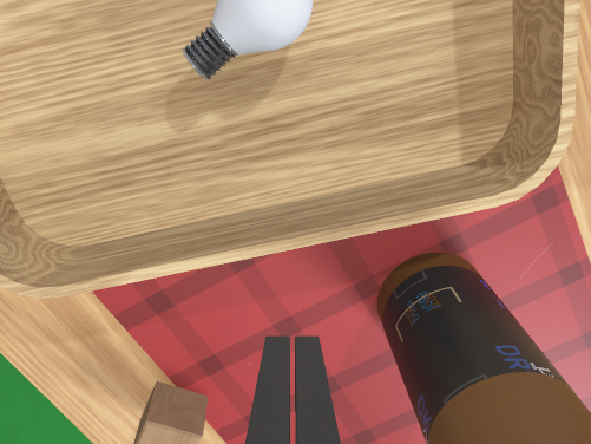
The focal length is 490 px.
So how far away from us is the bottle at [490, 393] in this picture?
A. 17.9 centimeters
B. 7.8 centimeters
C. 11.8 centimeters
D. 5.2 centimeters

A

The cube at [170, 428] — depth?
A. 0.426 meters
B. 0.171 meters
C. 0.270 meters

C

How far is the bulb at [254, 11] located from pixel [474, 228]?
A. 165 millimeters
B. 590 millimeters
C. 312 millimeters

A

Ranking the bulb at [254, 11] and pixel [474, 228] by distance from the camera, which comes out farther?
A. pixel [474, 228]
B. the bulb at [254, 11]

A

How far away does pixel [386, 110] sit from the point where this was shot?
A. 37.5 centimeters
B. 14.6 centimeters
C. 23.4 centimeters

C

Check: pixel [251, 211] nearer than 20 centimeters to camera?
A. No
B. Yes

A

